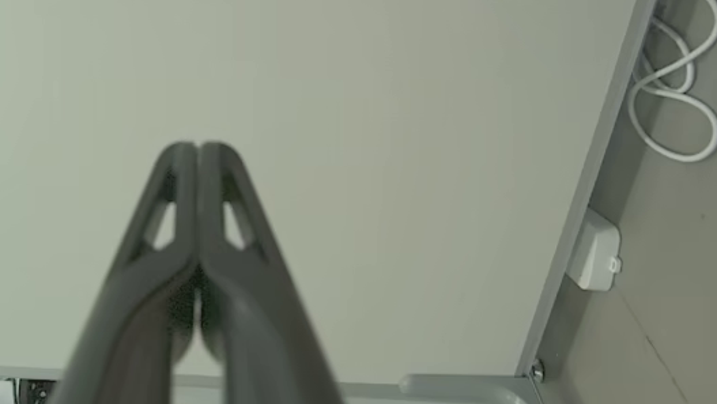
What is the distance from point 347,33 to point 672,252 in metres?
0.461

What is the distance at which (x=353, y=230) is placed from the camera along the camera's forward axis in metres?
0.902

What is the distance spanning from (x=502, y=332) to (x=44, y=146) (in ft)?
2.292

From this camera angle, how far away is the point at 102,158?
779 millimetres

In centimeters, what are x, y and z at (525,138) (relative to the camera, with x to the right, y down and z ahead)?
(19.5, -8.0, 85.8)

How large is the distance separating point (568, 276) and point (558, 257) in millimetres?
156

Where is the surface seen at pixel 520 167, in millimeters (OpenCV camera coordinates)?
(193, -45, 883)

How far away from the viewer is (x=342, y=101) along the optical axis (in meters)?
0.788

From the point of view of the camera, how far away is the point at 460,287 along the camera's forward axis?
0.988 metres

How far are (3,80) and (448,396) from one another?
2.578 ft

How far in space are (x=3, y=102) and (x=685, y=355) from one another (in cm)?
83.9

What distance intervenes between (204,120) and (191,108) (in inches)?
0.87

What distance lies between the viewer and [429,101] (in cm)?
80.7

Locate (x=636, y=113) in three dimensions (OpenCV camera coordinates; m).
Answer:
(0.345, -0.116, 0.929)

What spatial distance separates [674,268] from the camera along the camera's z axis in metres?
0.870

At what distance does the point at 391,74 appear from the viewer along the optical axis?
77.8 centimetres

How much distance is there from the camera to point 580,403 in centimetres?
108.2

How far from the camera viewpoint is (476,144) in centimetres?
85.4
